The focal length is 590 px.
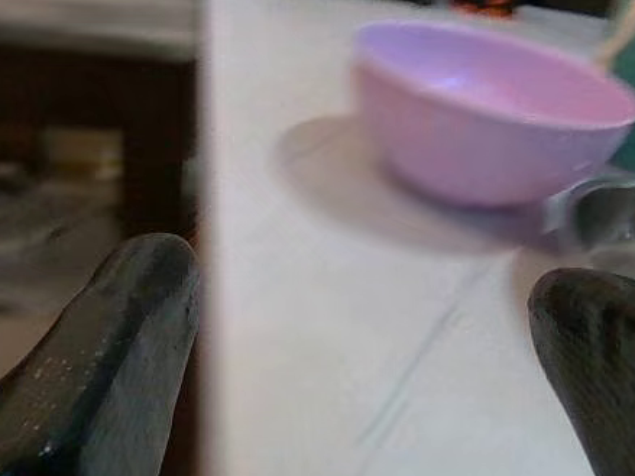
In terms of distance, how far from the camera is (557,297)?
0.316ft

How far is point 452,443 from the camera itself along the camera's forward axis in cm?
17.9

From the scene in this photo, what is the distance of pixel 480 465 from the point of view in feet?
0.572

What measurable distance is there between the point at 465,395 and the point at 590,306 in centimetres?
11.8

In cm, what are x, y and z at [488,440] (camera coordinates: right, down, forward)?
(5.3, 6.3, 18.2)

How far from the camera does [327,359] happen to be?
19.9 cm

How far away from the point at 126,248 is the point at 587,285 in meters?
0.072

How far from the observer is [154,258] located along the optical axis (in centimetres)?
8.8

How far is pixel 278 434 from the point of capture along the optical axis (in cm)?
17.1

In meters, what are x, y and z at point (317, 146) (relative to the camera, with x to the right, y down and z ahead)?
(0.000, -0.051, 0.328)

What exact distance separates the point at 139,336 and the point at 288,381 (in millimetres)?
123

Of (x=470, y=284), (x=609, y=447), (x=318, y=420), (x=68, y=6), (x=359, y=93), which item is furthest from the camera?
(x=68, y=6)

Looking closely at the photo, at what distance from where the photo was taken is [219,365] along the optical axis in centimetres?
19.3

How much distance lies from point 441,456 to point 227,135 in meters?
0.209

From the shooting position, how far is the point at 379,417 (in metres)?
0.183

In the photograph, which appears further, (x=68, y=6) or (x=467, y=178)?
(x=68, y=6)

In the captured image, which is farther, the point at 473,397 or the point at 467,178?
the point at 467,178
